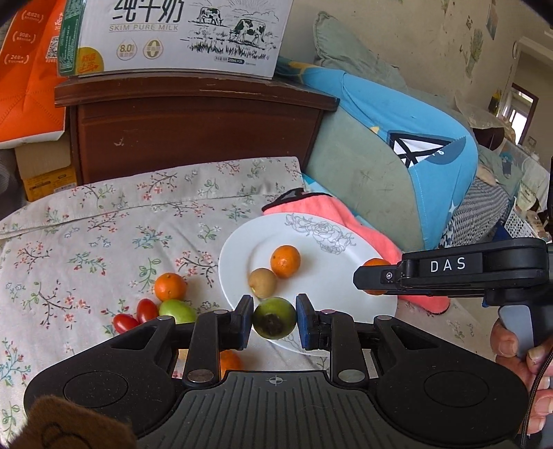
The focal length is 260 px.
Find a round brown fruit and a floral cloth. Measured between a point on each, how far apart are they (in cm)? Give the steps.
Round brown fruit: at (262, 281), depth ≈ 24.1 cm
Floral cloth: at (83, 253), depth ≈ 23.6 cm
Gap across the image ≈ 21.0 cm
Depth gap = 24.1 - 23.6 = 0.5 cm
Distance = √(gap across the image² + depth gap²) = √(21.0² + 0.5²) = 21.0 cm
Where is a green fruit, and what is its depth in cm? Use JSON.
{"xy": [273, 320], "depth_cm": 13.2}
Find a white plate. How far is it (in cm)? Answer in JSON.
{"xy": [333, 251], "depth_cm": 32.7}
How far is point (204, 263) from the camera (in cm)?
27.4
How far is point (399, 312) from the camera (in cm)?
28.4
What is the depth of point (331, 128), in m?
0.49
